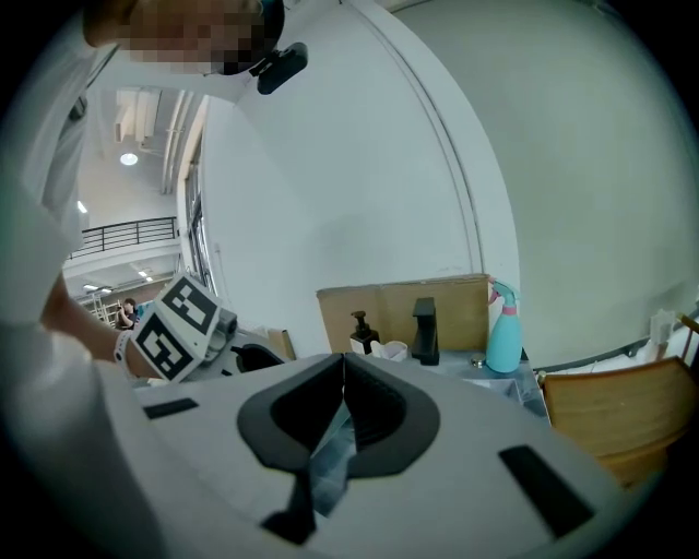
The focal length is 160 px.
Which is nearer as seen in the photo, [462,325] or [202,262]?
[462,325]

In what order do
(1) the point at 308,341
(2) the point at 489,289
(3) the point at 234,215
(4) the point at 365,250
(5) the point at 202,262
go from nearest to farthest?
(2) the point at 489,289 < (4) the point at 365,250 < (1) the point at 308,341 < (3) the point at 234,215 < (5) the point at 202,262

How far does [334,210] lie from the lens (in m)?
0.57

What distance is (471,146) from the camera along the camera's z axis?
0.29 m

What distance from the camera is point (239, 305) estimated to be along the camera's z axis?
1.27 meters

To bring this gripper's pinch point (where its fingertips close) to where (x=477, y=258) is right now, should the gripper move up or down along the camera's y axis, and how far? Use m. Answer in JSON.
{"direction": "up", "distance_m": 0.101}

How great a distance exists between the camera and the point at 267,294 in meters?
0.95

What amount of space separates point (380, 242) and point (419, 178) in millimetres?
222

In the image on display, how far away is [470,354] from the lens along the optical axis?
0.35m

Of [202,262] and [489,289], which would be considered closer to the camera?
[489,289]

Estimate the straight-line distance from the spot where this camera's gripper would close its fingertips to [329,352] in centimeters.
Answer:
71.0

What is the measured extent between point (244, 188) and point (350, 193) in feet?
2.77

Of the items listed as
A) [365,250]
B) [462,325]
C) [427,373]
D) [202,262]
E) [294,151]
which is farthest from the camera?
[202,262]

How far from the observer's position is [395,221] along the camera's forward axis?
0.47 m

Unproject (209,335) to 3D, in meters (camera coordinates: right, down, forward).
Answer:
(-0.138, 0.058, 0.128)

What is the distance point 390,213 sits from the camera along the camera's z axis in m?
0.47

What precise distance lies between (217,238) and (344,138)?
4.942 feet

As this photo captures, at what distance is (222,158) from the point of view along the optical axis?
42.51 inches

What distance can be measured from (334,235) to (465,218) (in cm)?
42.3

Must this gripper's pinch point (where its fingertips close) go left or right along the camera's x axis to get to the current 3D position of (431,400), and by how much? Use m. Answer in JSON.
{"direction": "right", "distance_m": 0.040}

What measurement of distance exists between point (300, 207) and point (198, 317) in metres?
0.63

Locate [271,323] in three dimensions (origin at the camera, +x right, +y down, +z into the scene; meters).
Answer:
(-0.509, 0.307, 0.997)

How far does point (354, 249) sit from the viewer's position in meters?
0.56

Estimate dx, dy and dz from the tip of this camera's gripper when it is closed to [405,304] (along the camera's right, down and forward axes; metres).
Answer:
(0.174, 0.028, 0.366)

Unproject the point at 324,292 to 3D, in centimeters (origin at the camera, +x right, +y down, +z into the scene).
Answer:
(-9.9, 6.2, 65.7)

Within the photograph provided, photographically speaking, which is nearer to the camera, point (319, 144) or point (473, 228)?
point (473, 228)

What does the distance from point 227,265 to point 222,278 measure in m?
0.29
